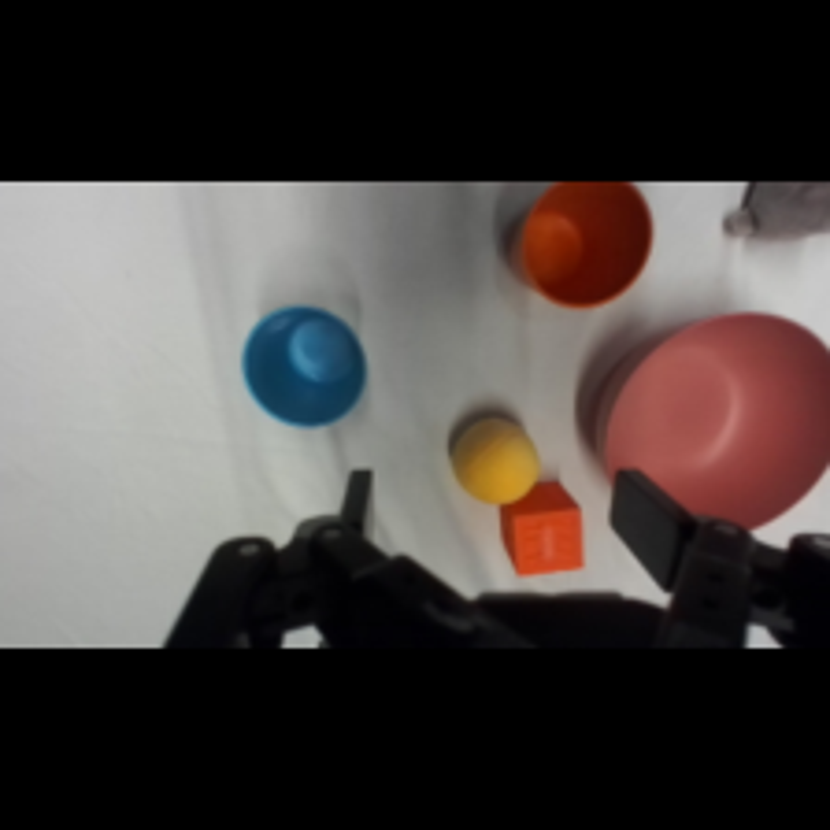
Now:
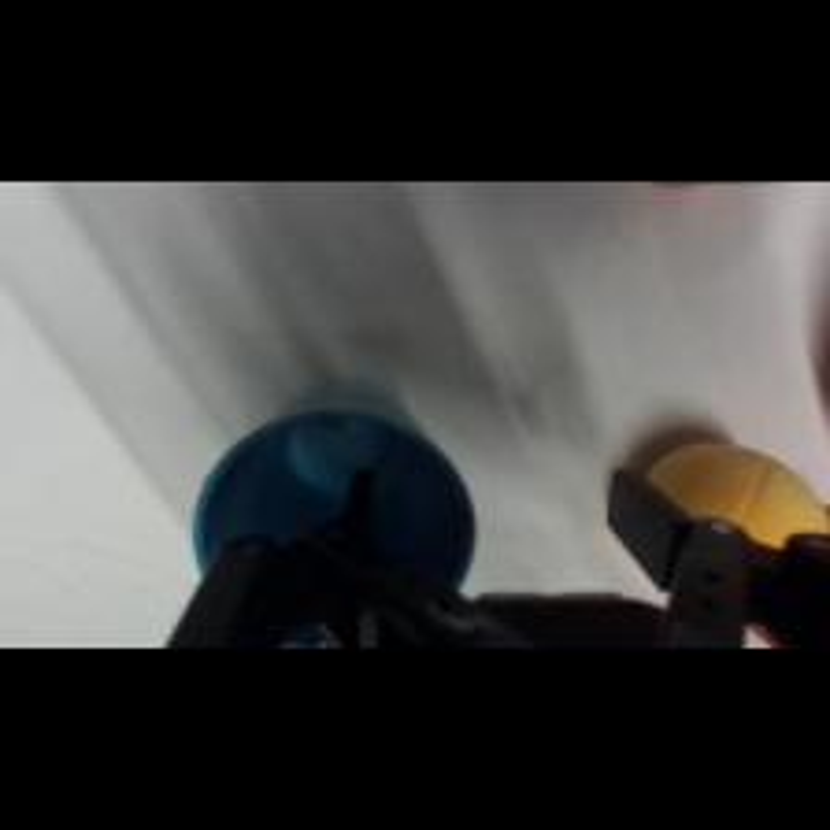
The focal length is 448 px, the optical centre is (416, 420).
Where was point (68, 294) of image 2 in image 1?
[216, 213]
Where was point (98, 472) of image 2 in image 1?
[186, 309]
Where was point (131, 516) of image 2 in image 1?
[192, 341]
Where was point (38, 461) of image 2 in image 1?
[157, 290]
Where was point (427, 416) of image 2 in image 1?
[373, 349]
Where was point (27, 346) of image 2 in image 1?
[182, 229]
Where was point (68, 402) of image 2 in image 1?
[189, 266]
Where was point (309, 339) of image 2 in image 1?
[328, 284]
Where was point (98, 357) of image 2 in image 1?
[216, 249]
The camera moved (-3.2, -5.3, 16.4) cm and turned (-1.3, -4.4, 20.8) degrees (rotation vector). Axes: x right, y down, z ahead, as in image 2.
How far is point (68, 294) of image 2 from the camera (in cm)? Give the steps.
In image 1: (216, 213)
Lens distortion: small
Corrected for the turn = (216, 213) rotated by (1.3, 4.4, -20.8) degrees = (194, 285)
Parallax in x = 194 − 68 = 126 px
Pixels from centre = 194 − 416 = -222 px
Depth = (focal length × move right − pixels from centre × move ahead) ÷ parallax = (448 × (-3.2) − (-222) × 16.4) ÷ 126 = (-1433.6 − (-3640.8)) ÷ 126 = 2207.2 ÷ 126 = 17.5 cm
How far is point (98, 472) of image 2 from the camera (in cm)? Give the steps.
In image 1: (186, 309)
Lens distortion: small
Corrected for the turn = (186, 309) rotated by (1.3, 4.4, -20.8) degrees = (202, 383)
Parallax in x = 202 − 98 = 104 px
Pixels from centre = 202 − 416 = -214 px
Depth = (focal length × move right − pixels from centre × move ahead) ÷ parallax = (448 × (-3.2) − (-214) × 16.4) ÷ 104 = (-1433.6 − (-3509.6)) ÷ 104 = 2076 ÷ 104 = 20.0 cm
